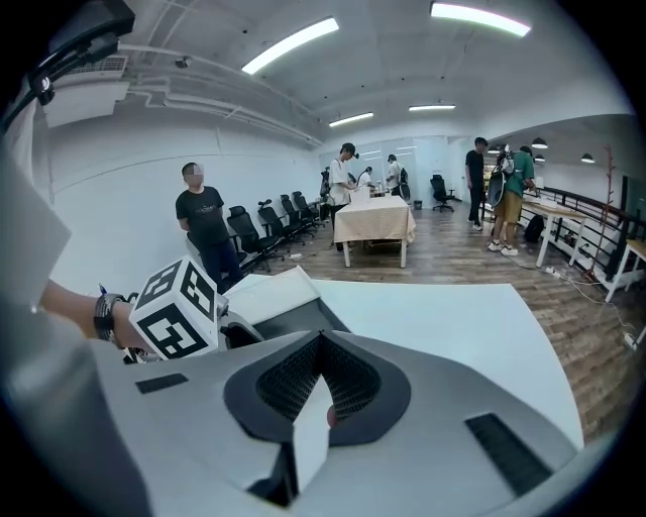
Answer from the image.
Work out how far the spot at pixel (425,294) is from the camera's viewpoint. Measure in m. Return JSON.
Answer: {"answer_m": 0.32}
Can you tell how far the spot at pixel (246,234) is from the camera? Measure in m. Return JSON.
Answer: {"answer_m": 2.29}
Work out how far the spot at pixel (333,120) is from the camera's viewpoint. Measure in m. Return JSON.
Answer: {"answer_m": 3.96}
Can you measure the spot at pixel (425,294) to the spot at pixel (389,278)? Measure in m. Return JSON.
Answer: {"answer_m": 1.41}
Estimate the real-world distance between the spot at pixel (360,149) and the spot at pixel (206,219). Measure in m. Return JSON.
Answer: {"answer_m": 5.12}
